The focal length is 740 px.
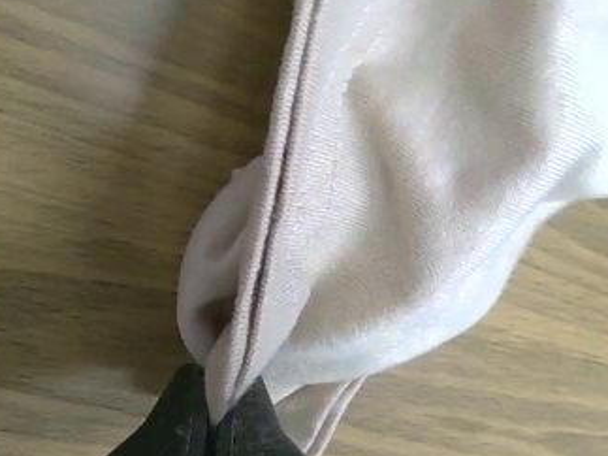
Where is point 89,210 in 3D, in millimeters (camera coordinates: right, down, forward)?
(-38, -3, 130)

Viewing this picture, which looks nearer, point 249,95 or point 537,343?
point 249,95

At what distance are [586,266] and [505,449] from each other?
0.198ft

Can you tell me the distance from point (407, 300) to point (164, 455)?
0.06 meters

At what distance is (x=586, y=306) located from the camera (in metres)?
0.20

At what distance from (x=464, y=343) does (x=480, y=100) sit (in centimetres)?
7.2

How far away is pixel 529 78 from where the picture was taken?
0.14 meters

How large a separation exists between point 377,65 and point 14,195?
0.224ft

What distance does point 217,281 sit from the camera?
0.13 meters

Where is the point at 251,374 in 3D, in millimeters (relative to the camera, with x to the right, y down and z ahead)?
(-9, 25, 125)

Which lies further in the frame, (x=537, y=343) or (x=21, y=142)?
(x=537, y=343)

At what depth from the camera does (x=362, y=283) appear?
0.14 metres

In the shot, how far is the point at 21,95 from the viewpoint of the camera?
0.386ft

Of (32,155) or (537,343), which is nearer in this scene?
(32,155)

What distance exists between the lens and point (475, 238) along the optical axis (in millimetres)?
138

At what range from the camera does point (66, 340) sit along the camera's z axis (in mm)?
139

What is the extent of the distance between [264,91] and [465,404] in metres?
0.11

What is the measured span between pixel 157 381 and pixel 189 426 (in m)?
0.05

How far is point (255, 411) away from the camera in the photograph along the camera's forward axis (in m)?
0.11

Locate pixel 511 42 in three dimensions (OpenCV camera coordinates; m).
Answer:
(0.036, -0.032, 0.135)

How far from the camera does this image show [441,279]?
0.451 feet
